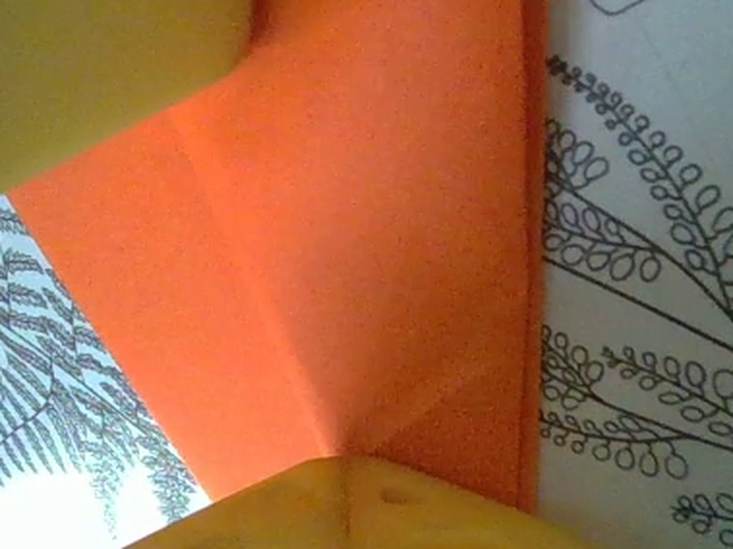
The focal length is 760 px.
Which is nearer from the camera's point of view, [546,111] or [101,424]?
[546,111]

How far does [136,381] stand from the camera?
116mm

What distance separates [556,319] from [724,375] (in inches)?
0.60

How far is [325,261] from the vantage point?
86 mm

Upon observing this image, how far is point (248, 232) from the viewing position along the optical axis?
92mm

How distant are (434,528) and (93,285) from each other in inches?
2.59

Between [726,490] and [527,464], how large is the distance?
0.063 ft

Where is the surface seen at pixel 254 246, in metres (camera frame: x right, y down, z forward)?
(-0.014, -0.003, 0.092)

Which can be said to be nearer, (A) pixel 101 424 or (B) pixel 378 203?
(B) pixel 378 203

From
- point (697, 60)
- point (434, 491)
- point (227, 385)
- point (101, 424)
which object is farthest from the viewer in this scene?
point (101, 424)

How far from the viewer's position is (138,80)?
5.9 cm

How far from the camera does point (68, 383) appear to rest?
0.13 metres

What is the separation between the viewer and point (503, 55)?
68 mm

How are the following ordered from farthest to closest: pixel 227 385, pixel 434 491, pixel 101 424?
pixel 101 424
pixel 227 385
pixel 434 491

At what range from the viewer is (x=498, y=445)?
8.3 cm

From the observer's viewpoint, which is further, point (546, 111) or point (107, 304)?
point (107, 304)

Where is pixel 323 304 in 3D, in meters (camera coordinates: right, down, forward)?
(-0.005, 0.003, 0.089)

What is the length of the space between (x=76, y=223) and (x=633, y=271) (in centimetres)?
8.0

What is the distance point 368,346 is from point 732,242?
0.04m

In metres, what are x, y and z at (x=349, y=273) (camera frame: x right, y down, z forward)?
(-0.002, 0.000, 0.085)

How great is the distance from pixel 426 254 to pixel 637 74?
2.7 centimetres

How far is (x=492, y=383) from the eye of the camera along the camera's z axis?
0.08m

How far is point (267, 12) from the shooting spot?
78 mm
